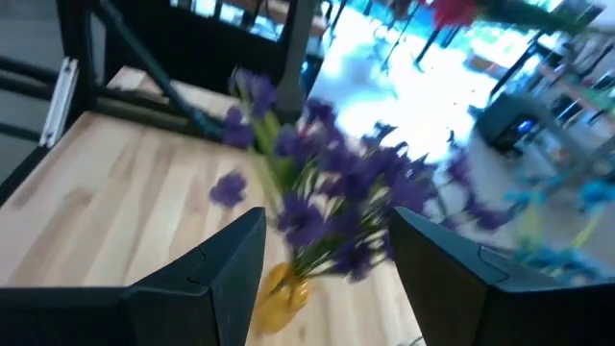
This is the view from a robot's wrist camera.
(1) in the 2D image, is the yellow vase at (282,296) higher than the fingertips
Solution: no
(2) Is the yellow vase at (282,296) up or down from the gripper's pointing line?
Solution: down
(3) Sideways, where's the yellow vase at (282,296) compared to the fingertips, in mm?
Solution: left by 40 millimetres
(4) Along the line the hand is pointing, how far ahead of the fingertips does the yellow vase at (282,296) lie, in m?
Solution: 0.221 metres
